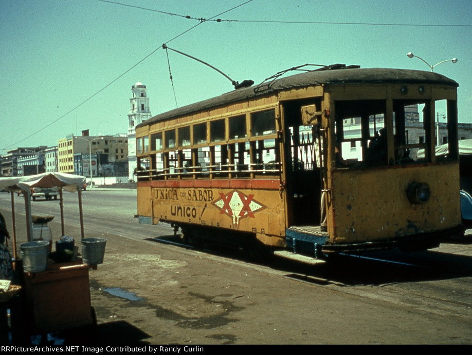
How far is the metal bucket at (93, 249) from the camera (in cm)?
587.9
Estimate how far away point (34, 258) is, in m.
5.258
